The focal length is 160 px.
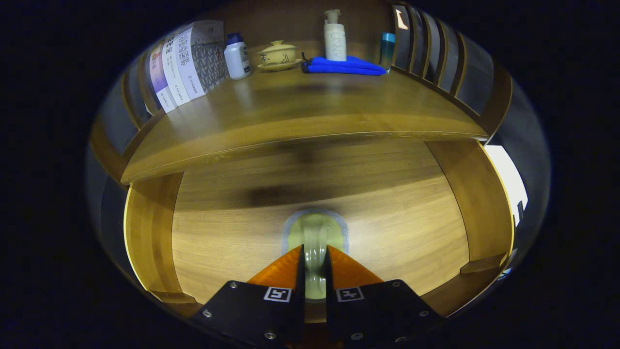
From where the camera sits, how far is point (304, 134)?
12.1 cm

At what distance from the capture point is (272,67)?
0.211 metres

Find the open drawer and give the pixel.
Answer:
(218, 237)

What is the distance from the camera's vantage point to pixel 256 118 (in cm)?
13.6

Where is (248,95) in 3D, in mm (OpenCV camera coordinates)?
(-88, -132, 171)

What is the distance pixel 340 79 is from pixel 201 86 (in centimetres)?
23.5

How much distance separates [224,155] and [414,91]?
295 mm

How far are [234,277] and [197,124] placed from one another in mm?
215

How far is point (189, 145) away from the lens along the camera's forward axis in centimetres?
12.2

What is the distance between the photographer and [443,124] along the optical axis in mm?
135

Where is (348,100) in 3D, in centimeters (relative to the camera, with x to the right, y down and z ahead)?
(3.9, -10.3, 15.2)

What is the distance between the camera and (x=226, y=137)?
123 millimetres

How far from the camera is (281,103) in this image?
0.152 m

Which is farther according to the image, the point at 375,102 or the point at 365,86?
the point at 365,86

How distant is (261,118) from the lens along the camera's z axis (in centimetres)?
13.5

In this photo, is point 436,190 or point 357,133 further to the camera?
point 436,190

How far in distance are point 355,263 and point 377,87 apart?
248 mm

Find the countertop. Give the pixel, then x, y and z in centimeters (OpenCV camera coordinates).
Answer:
[290,111], at (-2.3, -7.7, 14.0)

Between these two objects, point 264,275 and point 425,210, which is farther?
point 425,210
